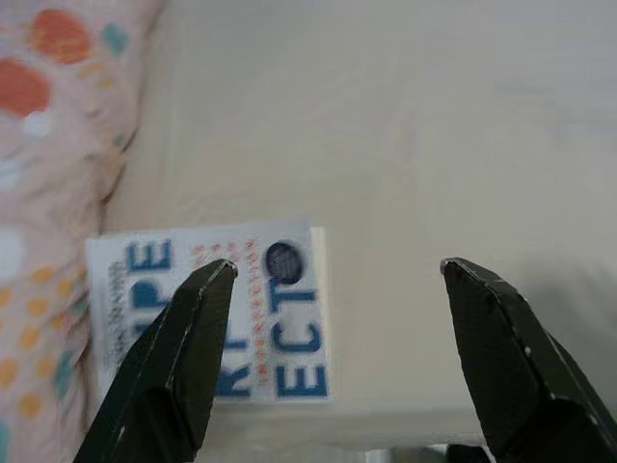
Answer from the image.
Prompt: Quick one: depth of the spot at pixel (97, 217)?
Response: 0.369m

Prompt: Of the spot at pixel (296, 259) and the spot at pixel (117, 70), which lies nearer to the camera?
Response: The spot at pixel (296, 259)

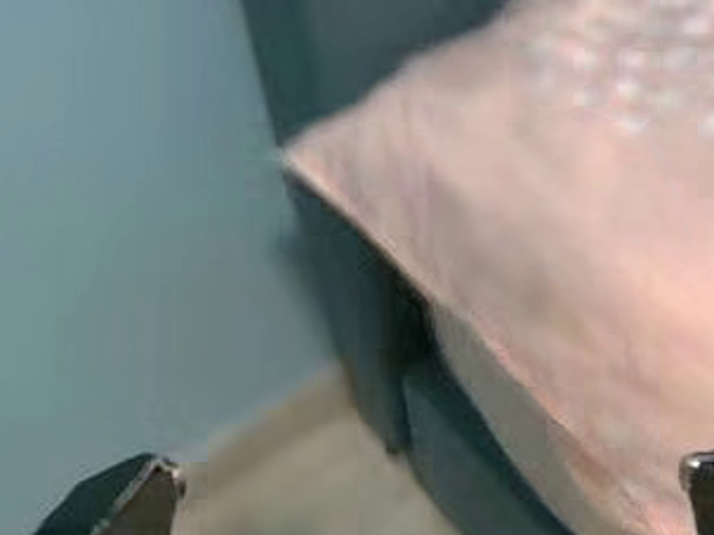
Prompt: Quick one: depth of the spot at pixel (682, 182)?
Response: 0.404m

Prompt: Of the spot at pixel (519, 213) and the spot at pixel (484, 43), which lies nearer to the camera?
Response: The spot at pixel (519, 213)

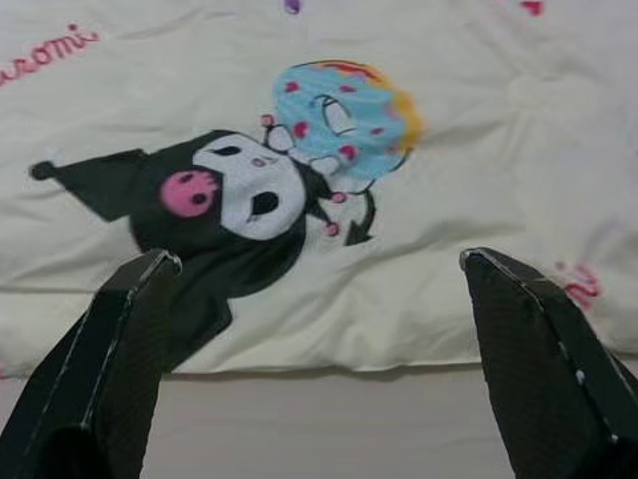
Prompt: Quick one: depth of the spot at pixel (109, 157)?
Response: 0.401m

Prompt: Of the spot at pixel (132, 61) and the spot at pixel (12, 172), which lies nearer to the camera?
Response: The spot at pixel (12, 172)

